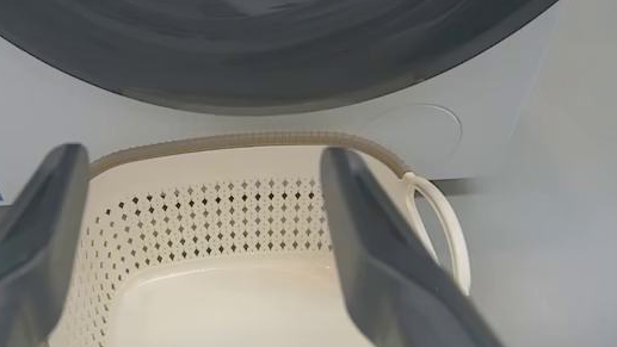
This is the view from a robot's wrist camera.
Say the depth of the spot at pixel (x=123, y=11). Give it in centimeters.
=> 36
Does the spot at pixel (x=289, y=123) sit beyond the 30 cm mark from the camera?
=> yes
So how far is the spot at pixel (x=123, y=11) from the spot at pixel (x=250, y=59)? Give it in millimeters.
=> 91
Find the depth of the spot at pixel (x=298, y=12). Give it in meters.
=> 0.36
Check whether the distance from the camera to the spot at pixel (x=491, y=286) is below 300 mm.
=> no
